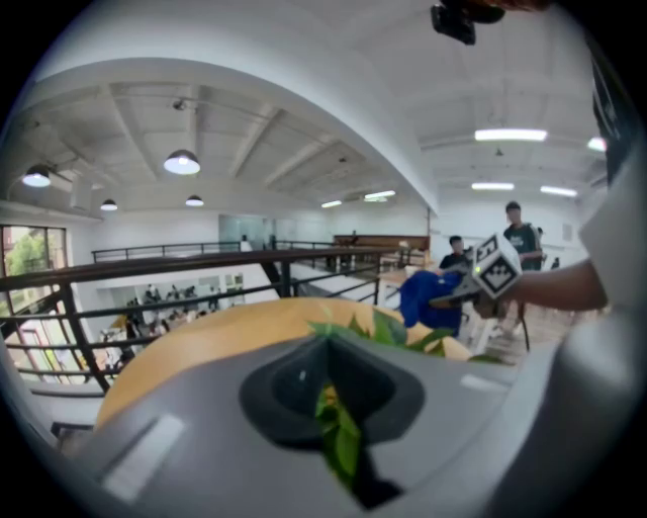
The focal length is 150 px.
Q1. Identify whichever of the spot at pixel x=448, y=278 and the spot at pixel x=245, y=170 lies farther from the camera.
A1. spot at pixel x=245, y=170

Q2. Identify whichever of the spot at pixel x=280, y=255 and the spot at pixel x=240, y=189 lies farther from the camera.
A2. spot at pixel x=240, y=189

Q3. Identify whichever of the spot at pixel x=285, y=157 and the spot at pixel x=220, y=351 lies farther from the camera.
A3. spot at pixel x=285, y=157

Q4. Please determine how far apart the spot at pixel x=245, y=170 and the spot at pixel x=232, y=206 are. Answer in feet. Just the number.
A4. 5

